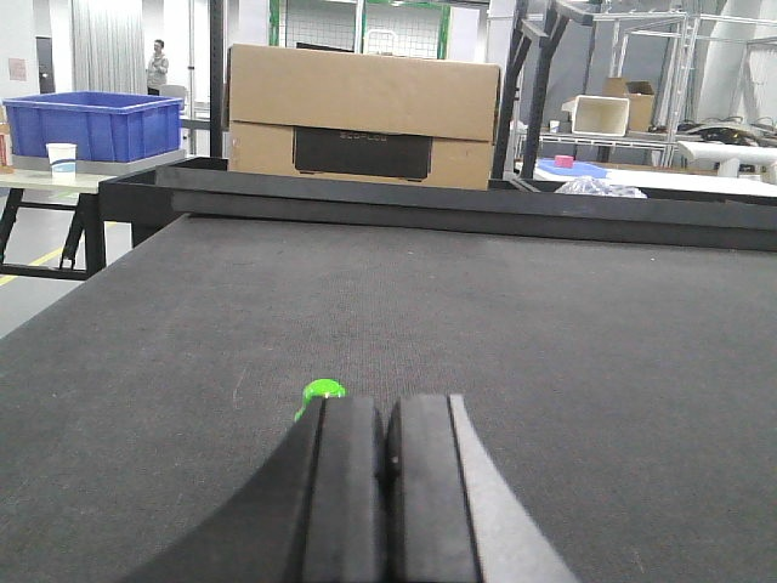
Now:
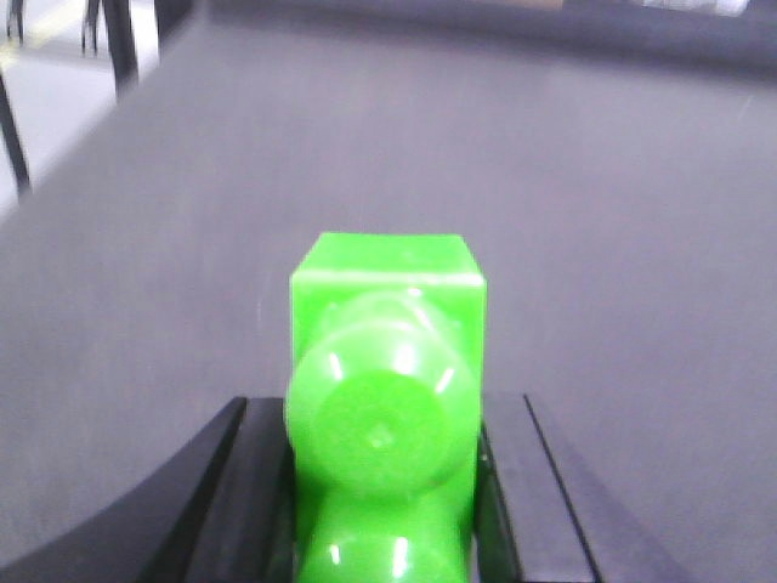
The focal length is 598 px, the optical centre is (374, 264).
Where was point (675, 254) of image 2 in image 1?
[608, 347]
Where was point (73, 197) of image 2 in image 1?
[61, 330]
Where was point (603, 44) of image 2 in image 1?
[523, 222]
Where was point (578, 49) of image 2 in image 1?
[503, 227]
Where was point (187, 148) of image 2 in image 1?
[167, 297]
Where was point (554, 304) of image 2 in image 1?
[505, 381]
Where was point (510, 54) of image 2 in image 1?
[447, 234]
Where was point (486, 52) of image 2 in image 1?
[427, 233]
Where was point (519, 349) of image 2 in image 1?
[477, 410]
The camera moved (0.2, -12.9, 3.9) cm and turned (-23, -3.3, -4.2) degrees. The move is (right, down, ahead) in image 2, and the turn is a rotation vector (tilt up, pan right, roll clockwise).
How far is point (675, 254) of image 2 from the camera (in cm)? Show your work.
In image 1: (608, 347)
Lens distortion: small
Corrected for the turn = (608, 347) rotated by (23, 3.3, 4.2) degrees = (656, 121)
Disparity in y = 121 - 254 = -133 px
Pixels from centre = 121 - 264 = -143 px
Depth = (focal length * move down - pixels from centre * move ahead) / disparity = (598 * (-12.9) - (-143) * 3.9) / (-133) = (-7714.2 - (-557.7)) / (-133) = -7156.5 / (-133) = 53.8 cm
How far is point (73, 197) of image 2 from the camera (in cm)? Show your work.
In image 1: (61, 330)
Lens distortion: small
Corrected for the turn = (61, 330) rotated by (23, 3.3, 4.2) degrees = (96, 63)
Disparity in y = 63 - 197 = -134 px
Pixels from centre = 63 - 264 = -201 px
Depth = (focal length * move down - pixels from centre * move ahead) / disparity = (598 * (-12.9) - (-201) * 3.9) / (-134) = (-7714.2 - (-783.9)) / (-134) = -6930.3 / (-134) = 51.7 cm
